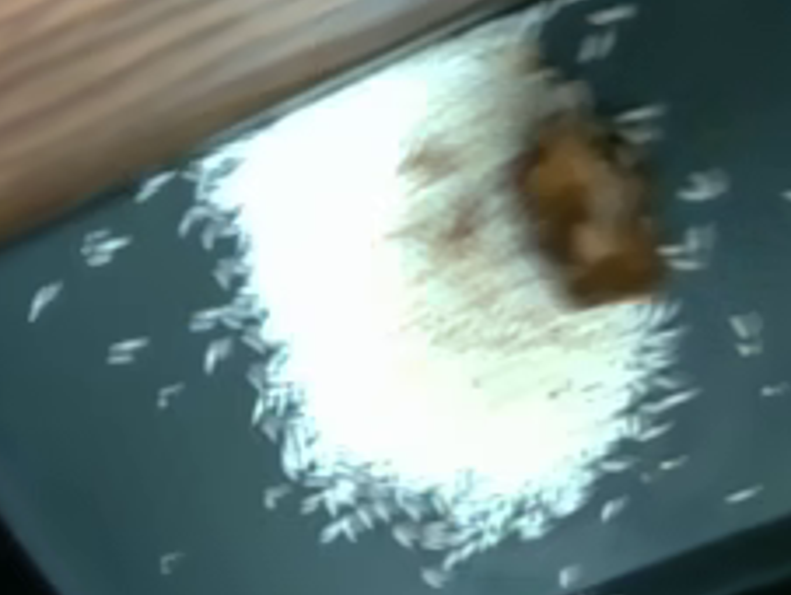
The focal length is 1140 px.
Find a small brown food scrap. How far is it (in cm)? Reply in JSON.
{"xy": [582, 187], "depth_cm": 24.8}
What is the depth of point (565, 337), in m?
0.28
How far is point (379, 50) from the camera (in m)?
0.26
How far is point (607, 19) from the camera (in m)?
0.26
